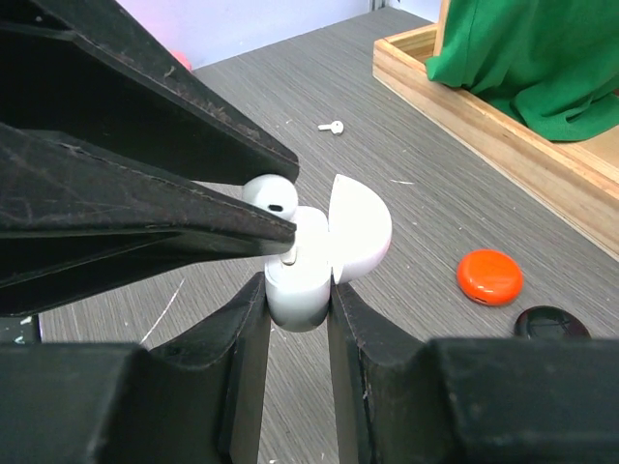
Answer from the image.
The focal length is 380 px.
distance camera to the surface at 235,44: 70.6 centimetres
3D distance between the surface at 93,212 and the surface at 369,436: 5.8 centimetres
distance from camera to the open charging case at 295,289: 10.9 centimetres
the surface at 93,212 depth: 6.1 centimetres
